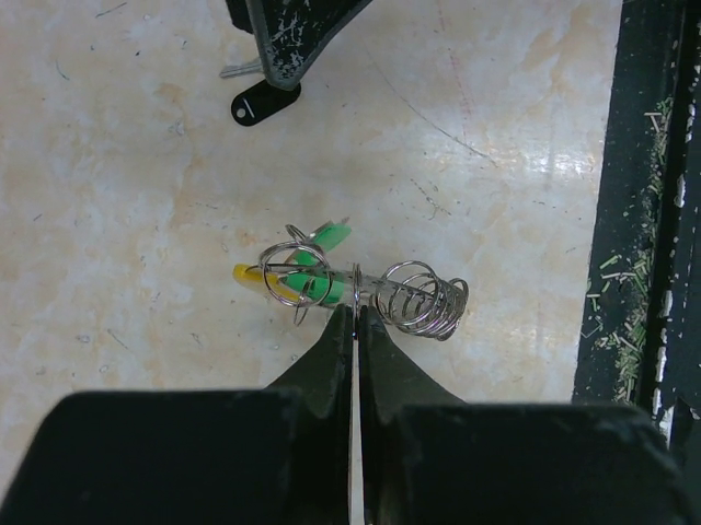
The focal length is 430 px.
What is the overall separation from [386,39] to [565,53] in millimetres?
108

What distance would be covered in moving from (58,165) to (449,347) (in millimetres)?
289

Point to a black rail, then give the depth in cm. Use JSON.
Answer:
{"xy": [646, 241], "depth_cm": 25.4}

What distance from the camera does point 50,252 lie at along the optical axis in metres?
0.290

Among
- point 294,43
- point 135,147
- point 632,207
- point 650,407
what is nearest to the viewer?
point 294,43

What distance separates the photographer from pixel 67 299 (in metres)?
0.287

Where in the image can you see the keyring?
(422, 298)

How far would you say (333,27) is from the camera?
0.516 ft

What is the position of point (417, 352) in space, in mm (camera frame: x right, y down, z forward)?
(37, 53, 254)

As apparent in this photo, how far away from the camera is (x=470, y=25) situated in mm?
259

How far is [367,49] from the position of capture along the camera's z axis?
0.267 m

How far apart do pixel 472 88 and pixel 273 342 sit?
19.8cm

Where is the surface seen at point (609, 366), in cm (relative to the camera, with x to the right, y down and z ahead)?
(15.2, 6.2, 25.4)

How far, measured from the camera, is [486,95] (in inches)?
10.08

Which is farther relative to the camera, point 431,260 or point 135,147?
point 135,147

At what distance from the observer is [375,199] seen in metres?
0.262

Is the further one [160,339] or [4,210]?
[4,210]

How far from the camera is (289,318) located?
0.265 meters
